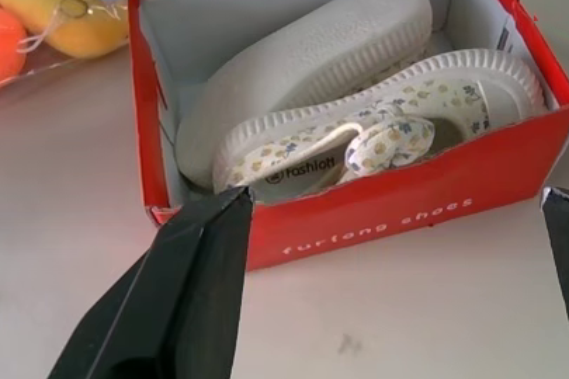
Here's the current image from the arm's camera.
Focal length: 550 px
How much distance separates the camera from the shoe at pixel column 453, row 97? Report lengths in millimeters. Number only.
241
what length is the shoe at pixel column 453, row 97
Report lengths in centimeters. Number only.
15.2
